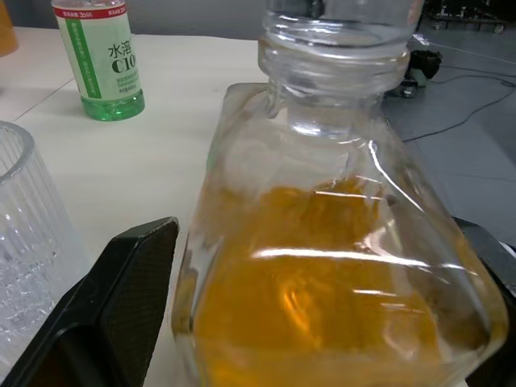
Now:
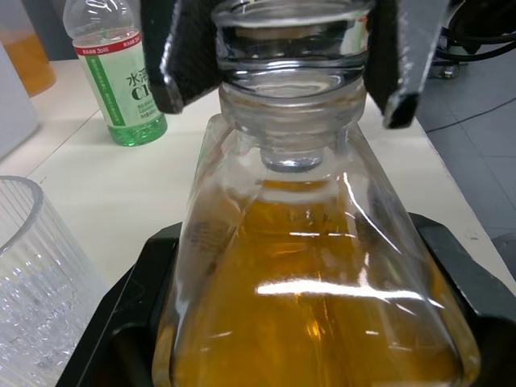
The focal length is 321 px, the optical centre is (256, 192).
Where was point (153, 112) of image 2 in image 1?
[132, 88]
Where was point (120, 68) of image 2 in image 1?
[102, 37]
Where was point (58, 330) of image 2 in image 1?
[37, 285]
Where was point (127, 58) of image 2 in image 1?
[111, 27]
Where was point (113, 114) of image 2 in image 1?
[89, 84]
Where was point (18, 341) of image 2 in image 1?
out of view
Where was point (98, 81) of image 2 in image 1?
[77, 48]
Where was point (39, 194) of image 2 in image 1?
[30, 142]
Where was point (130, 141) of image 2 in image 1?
[103, 116]
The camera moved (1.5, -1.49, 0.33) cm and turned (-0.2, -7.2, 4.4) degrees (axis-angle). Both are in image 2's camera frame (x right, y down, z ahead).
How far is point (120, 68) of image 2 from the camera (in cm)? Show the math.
In image 1: (102, 37)
Lens distortion: small
Without the rotation = (102, 37) rotated by (0.2, 7.2, -4.4) degrees = (138, 54)
Parallax in x = 138 - 120 = 18 px
Pixels from centre = 138 - 256 = -118 px
Depth = (focal length * move right - pixels from centre * move ahead) / parallax = (321 * 1.5 - (-118) * 0.33) / 18 = (481.5 - (-38.94)) / 18 = 520.44 / 18 = 28.9 cm
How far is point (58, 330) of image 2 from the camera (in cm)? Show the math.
In image 1: (37, 285)
Lens distortion: small
Without the rotation = (37, 285) rotated by (0.2, 7.2, -4.4) degrees = (99, 291)
Parallax in x = 99 - 58 = 41 px
Pixels from centre = 99 - 256 = -157 px
Depth = (focal length * move right - pixels from centre * move ahead) / parallax = (321 * 1.5 - (-157) * 0.33) / 41 = (481.5 - (-51.81)) / 41 = 533.31 / 41 = 13.0 cm
